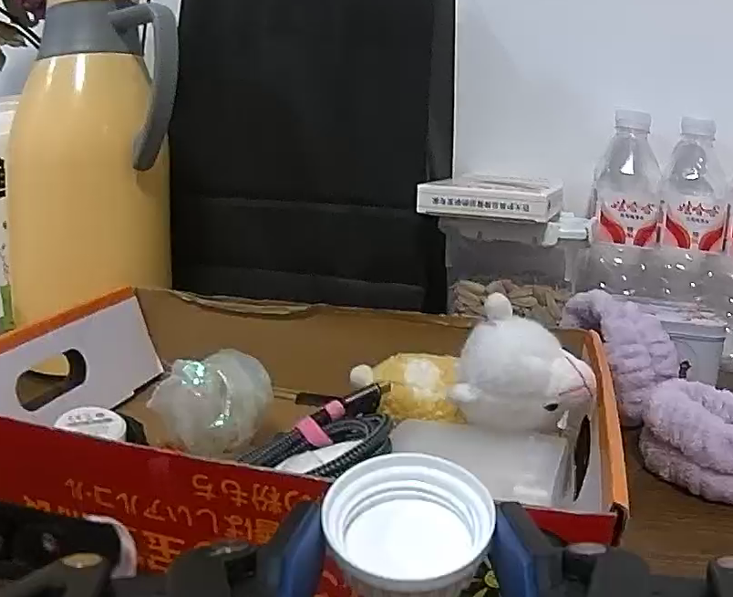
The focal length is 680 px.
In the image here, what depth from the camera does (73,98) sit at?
466mm

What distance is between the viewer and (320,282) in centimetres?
58.7

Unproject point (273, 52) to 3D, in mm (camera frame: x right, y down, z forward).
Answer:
(-84, -219, 573)

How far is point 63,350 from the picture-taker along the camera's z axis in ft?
1.313

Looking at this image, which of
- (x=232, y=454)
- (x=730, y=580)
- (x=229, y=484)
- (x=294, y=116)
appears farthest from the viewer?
(x=294, y=116)

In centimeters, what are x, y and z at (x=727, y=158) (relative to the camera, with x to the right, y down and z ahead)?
(33.8, -13.9, 56.8)

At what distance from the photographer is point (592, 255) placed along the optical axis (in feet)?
1.892

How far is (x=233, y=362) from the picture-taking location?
37.0cm

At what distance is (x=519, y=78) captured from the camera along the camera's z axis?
61.4cm

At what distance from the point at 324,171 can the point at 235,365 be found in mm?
252

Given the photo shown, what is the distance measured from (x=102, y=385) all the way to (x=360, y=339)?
0.177 meters

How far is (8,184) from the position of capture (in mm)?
490

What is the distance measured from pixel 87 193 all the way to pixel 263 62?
20.3cm

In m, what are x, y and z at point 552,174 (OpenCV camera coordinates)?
(0.175, -0.120, 0.625)

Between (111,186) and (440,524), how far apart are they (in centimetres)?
42.3

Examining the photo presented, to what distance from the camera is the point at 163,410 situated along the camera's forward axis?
35.3 cm

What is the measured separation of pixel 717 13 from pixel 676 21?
4.3 centimetres

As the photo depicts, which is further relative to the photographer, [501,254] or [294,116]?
[294,116]

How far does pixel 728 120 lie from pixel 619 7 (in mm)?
149

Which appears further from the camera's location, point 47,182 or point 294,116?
point 294,116

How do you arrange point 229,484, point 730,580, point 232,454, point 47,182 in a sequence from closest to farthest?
point 730,580 → point 229,484 → point 232,454 → point 47,182

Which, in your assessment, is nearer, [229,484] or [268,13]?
[229,484]

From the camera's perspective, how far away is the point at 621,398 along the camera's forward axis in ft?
1.360
